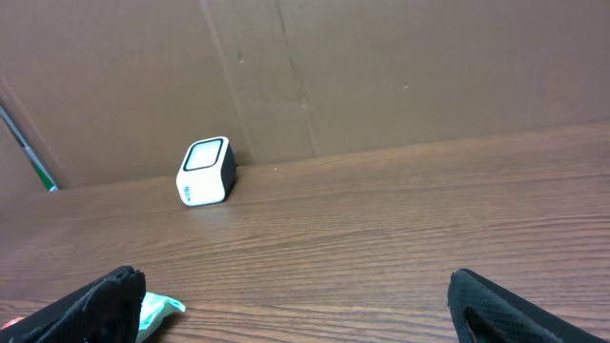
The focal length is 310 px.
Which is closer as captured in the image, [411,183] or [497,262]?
[497,262]

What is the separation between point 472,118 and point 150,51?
2.123 ft

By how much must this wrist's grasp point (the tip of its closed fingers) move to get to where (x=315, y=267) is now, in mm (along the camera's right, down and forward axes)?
(16, 79, 268)

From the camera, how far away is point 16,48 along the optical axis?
0.724 metres

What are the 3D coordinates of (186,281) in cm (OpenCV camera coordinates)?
(-14.8, 14.2, 39.3)

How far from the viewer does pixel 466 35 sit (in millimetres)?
495

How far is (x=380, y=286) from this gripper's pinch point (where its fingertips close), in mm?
249

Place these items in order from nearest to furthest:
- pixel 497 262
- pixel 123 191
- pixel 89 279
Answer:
pixel 497 262 → pixel 89 279 → pixel 123 191

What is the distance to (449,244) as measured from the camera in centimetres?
34.4

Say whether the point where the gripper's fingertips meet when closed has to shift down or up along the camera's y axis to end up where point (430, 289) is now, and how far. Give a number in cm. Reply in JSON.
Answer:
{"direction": "down", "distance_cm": 8.0}

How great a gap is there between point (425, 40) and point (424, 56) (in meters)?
0.026

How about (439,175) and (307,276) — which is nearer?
(307,276)

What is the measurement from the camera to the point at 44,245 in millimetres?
585

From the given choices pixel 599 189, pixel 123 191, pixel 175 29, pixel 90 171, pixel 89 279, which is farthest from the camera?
pixel 90 171

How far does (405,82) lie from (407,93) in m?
0.021

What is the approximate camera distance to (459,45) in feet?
1.653

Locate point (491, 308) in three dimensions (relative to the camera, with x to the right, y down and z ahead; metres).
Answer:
(0.046, 0.034, 0.074)

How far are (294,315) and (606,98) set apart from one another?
0.590 m

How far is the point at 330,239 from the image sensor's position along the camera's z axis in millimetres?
401

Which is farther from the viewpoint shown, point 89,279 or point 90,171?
point 90,171

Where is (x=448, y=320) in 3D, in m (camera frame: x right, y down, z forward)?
(0.126, 0.130, 0.265)

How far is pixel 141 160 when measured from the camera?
79.5cm

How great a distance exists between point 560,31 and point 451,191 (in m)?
0.305

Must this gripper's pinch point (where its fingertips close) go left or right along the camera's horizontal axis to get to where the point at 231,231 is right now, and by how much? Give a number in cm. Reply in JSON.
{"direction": "left", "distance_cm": 10.9}

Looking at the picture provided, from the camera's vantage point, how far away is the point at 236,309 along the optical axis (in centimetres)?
33.3

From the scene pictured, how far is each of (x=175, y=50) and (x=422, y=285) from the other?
607 mm

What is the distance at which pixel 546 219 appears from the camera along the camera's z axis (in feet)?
1.118
